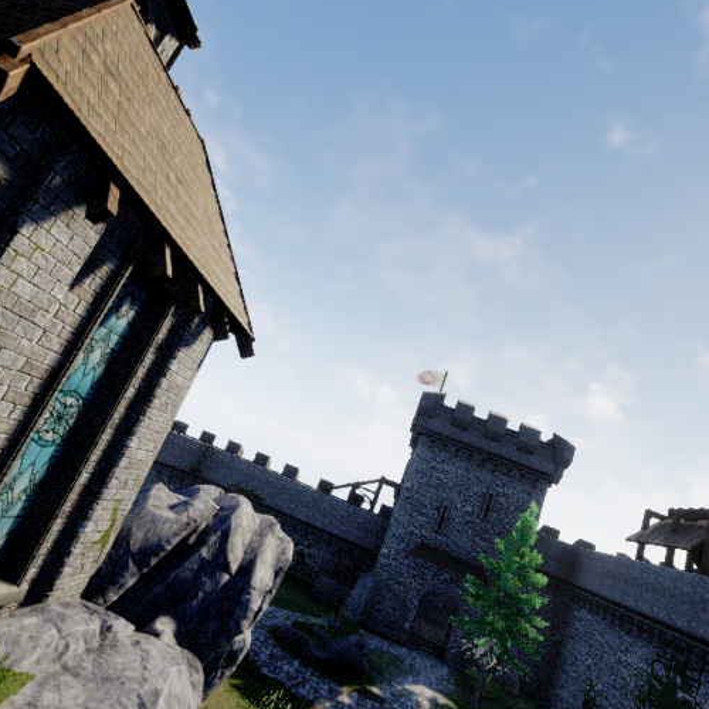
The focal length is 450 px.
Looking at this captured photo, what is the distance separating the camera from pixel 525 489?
1312 inches

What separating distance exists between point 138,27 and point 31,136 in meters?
3.76

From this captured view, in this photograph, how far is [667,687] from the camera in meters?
20.9

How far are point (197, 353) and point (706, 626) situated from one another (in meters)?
23.9

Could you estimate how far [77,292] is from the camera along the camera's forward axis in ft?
19.5

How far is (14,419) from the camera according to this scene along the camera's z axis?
568 centimetres

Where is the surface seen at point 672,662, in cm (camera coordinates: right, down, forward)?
(1496, 1450, 2108)

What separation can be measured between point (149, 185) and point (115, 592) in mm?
7412

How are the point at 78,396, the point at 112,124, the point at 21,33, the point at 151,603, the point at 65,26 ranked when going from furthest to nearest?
the point at 151,603
the point at 78,396
the point at 112,124
the point at 65,26
the point at 21,33

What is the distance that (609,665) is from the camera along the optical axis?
84.5ft

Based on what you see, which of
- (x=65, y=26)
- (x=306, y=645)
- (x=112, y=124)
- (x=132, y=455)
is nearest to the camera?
(x=65, y=26)

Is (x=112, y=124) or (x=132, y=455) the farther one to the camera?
(x=132, y=455)

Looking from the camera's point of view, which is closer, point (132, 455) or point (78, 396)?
point (78, 396)

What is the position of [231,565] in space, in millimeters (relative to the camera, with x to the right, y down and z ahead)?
(-2841, 4906, 10532)

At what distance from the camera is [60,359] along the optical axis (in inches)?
238

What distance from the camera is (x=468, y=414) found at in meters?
34.3

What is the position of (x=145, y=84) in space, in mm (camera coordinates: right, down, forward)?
(-3169, -4094, 6944)

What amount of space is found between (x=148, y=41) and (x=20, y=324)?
5351mm

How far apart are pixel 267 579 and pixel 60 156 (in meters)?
9.54

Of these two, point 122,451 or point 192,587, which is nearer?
point 122,451

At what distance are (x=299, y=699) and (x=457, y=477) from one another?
20322 mm

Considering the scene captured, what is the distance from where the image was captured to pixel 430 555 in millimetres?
32014

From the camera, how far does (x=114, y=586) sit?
8.60 metres
